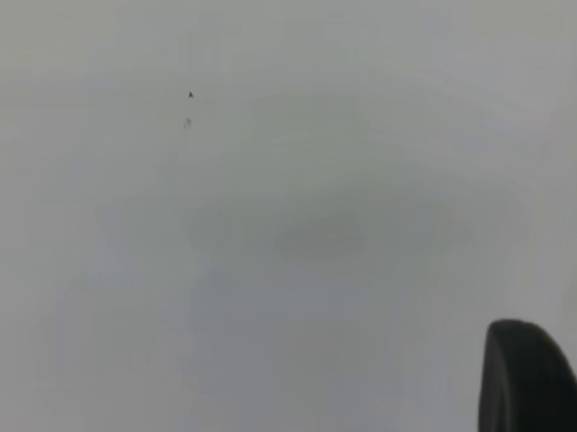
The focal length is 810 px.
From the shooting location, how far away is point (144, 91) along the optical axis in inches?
21.87

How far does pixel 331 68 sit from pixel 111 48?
0.510ft

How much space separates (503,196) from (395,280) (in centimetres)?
9.1

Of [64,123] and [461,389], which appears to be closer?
[461,389]

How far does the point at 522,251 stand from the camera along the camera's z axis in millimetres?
502

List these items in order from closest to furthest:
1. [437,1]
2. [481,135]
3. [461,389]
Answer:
[461,389]
[481,135]
[437,1]

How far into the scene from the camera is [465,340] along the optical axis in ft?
1.577

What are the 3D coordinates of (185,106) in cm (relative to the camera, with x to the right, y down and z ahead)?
(-7.0, -7.5, 55.0)

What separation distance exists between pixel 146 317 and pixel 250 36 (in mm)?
214

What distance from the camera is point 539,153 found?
52.8cm

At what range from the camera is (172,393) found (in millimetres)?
474

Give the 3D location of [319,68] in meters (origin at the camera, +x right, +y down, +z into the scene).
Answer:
(0.022, -0.103, 0.560)

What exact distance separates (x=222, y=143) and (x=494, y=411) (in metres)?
0.438

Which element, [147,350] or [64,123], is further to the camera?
[64,123]

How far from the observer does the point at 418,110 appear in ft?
1.785

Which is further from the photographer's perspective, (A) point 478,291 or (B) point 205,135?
(B) point 205,135

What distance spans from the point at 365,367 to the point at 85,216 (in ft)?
0.660

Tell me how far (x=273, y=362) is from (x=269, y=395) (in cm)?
1.9

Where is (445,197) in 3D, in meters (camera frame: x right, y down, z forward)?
(0.100, -0.012, 0.518)

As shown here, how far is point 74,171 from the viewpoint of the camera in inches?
20.97

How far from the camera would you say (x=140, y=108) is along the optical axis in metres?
0.550

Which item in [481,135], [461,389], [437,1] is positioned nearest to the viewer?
[461,389]

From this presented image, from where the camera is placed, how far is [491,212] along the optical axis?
51.3 centimetres
